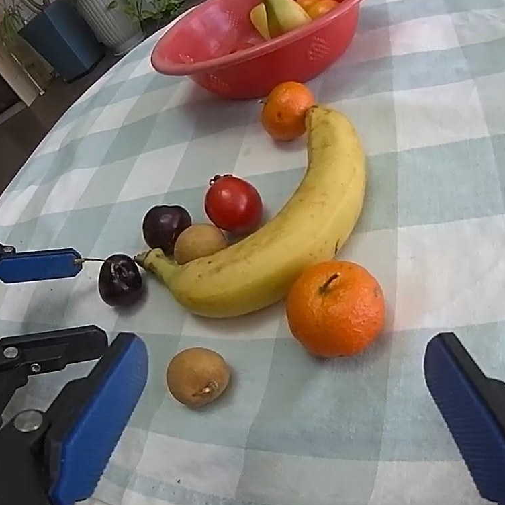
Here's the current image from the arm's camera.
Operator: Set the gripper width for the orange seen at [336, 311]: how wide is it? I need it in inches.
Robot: roughly 1.5 inches
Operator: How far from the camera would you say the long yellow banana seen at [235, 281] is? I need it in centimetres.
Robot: 17.6 centimetres or so.
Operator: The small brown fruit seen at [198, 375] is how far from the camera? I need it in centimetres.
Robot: The camera is 16.0 centimetres from the small brown fruit seen at [198, 375].
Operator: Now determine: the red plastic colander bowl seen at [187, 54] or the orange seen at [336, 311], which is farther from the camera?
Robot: Probably the red plastic colander bowl.
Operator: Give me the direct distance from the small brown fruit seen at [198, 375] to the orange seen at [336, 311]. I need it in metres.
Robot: It comes to 0.063 metres.
